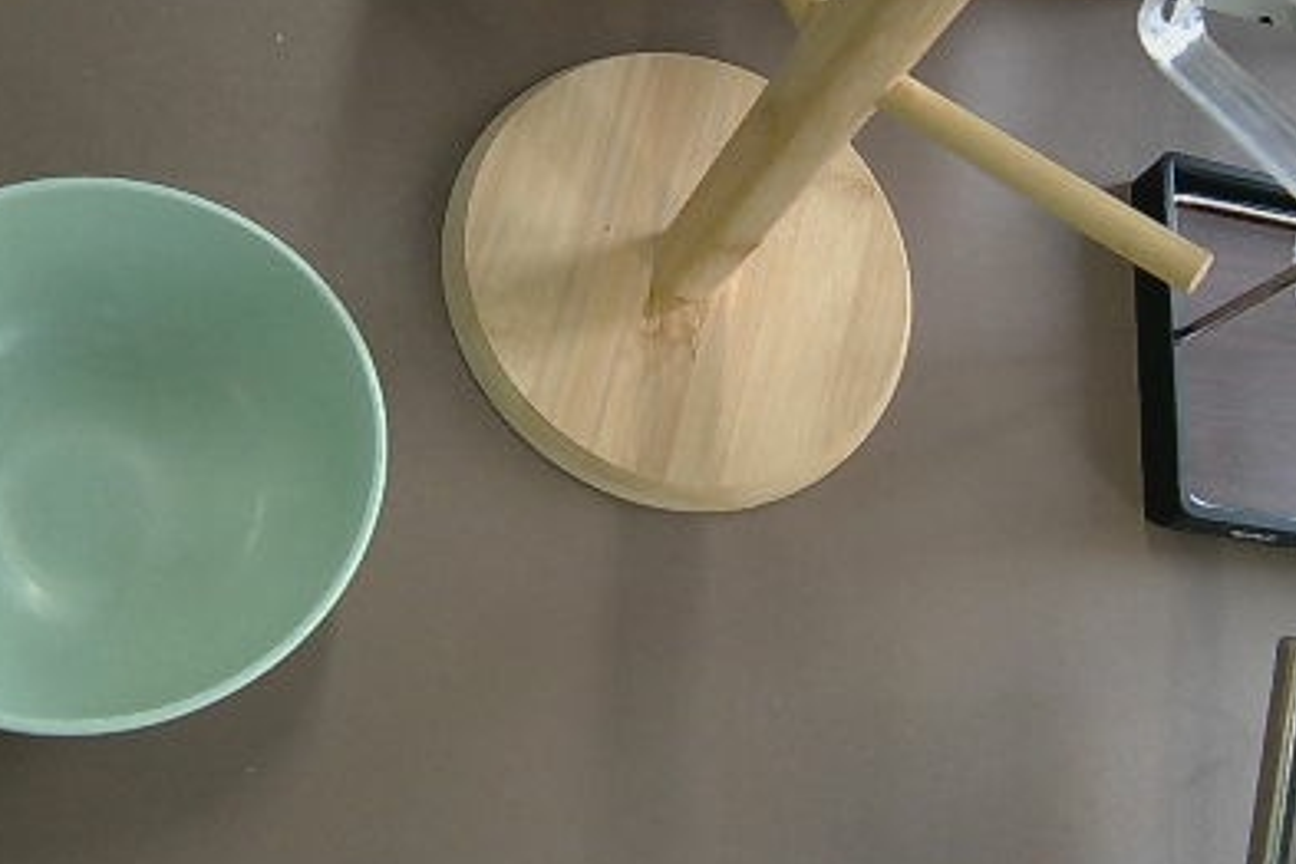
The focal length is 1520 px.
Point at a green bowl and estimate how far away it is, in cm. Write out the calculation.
Position in the image: (80, 417)
Edges: (77, 179), (77, 733)
Size in pixels = 733 − 179 = 554 px
Real size ≈ 13.2 cm
Depth = focal length × real size / size in pixels = 1520 × 13.2 / 554 = 36.2 cm
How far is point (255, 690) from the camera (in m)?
0.399
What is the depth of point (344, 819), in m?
0.395
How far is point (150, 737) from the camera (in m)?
0.388
